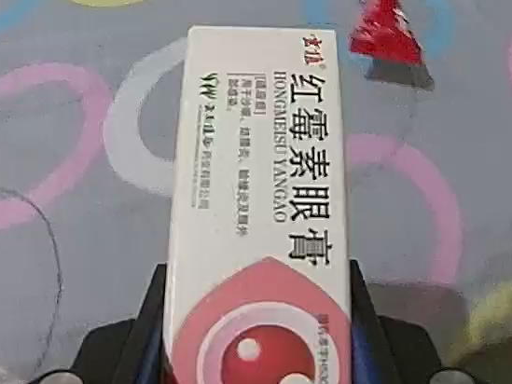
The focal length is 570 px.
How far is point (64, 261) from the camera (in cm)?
24.3
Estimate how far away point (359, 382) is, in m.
0.09
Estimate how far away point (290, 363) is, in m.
0.09
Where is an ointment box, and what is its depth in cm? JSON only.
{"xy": [254, 254], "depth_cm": 10.1}
